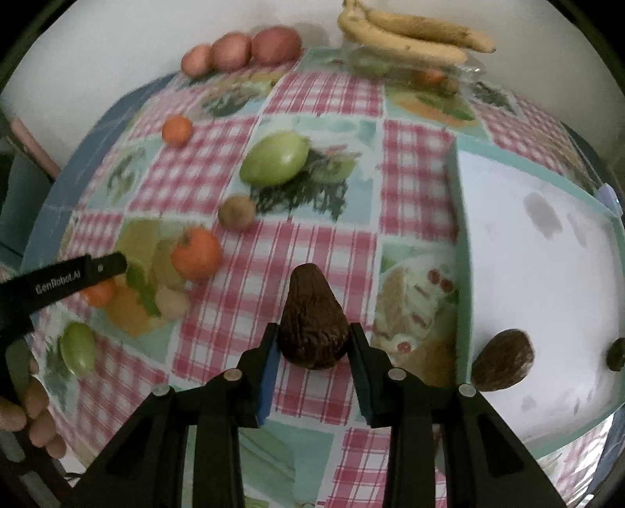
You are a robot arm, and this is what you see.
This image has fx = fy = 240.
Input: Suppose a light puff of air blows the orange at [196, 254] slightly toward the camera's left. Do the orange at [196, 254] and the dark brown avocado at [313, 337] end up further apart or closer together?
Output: further apart
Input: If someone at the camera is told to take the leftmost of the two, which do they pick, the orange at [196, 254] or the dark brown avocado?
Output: the orange
